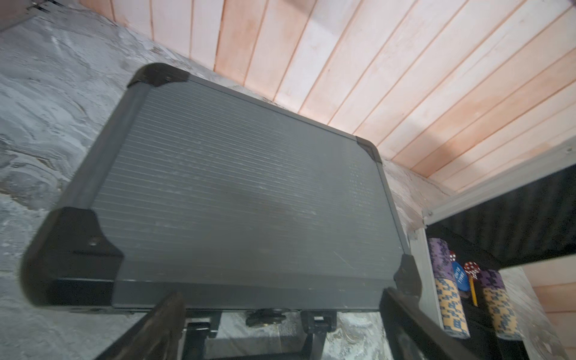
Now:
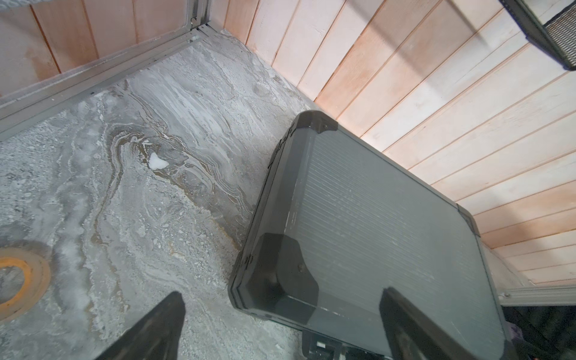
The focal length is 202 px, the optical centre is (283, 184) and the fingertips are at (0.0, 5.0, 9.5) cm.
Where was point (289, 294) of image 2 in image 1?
[62, 275]
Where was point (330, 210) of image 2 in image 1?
[161, 167]
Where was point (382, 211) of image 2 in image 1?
[246, 157]
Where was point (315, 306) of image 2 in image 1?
[113, 280]
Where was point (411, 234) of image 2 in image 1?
[287, 174]
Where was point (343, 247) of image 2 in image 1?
[177, 205]
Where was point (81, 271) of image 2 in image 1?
out of view
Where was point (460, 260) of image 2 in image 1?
[354, 189]
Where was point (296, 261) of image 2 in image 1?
[84, 235]
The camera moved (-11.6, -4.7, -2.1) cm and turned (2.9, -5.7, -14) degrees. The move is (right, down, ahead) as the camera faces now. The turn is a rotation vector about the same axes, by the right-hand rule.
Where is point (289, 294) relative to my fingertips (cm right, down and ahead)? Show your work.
In image 1: (62, 275)
Lens distortion: small
Without the rotation = (62, 275) rotated by (-2.9, 5.7, 14) degrees = (84, 228)
Shift in x = 84 - 289 = -205 px
Pixels from centre = 84 - 283 = -199 px
Depth = (focal length * move right - pixels from centre * move ahead) / shift = (202 * (-11.6) - (-199) * (-2.1)) / (-205) = (-2343.2 - 417.9) / (-205) = -2761.1 / (-205) = 13.5 cm
Right of the camera ≈ 0.5 cm
Down from the camera ≈ 6.9 cm
Offset = (right, down, depth) - fingertips = (0.5, 6.9, 13.5) - (0.0, 5.0, 9.5) = (0.5, 1.9, 4.0) cm
Would the fingertips close on that exact spot? no
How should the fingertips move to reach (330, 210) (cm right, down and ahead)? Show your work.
In image 1: (161, 167)
Lens distortion: small
Without the rotation = (161, 167) rotated by (-2.9, 5.7, 14) degrees = (193, 153)
Shift in x = 193 - 330 = -137 px
Pixels from centre = 193 - 283 = -90 px
Depth = (focal length * move right - pixels from centre * move ahead) / shift = (202 * (-11.6) - (-90) * (-2.1)) / (-137) = (-2343.2 - 189) / (-137) = -2532.2 / (-137) = 18.5 cm
Right of the camera ≈ 4.4 cm
Down from the camera ≈ 2.2 cm
Offset = (right, down, depth) - fingertips = (4.4, 2.2, 18.5) - (0.0, 5.0, 9.5) = (4.4, -2.8, 9.0) cm
Would the fingertips close on that exact spot? no
